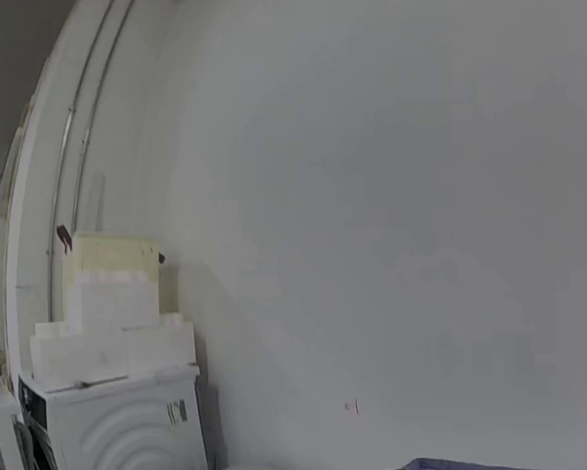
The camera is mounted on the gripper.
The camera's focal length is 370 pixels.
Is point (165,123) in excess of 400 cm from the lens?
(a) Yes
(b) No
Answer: (b) No
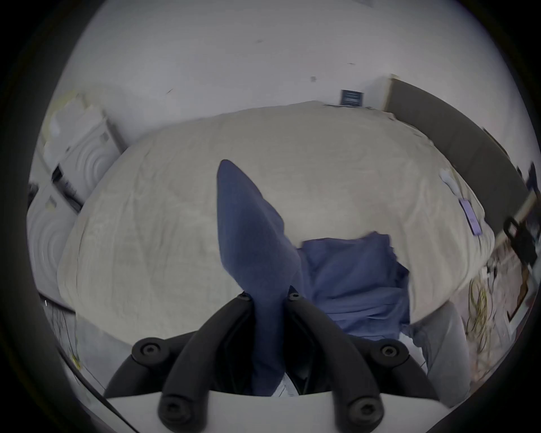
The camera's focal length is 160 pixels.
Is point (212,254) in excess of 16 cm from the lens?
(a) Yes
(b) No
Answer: (a) Yes
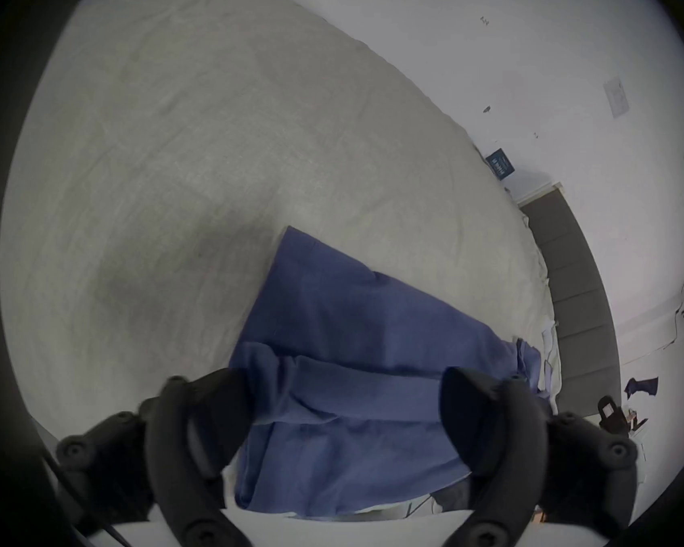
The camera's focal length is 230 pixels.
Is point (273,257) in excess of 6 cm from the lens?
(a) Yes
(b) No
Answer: (a) Yes
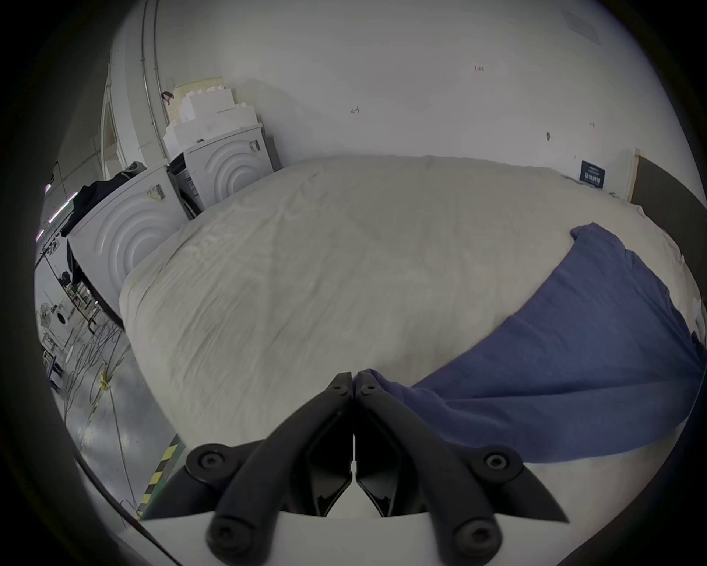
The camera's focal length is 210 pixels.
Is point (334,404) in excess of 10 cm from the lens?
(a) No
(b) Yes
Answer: (a) No
